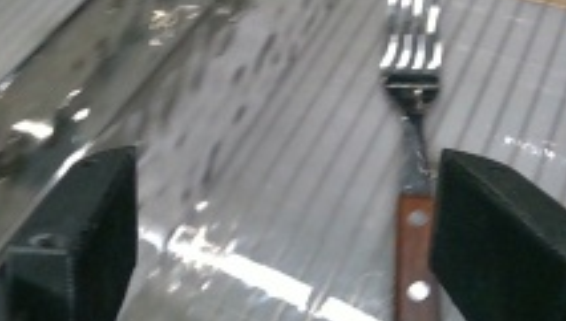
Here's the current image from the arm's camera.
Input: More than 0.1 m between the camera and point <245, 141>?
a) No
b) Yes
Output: b
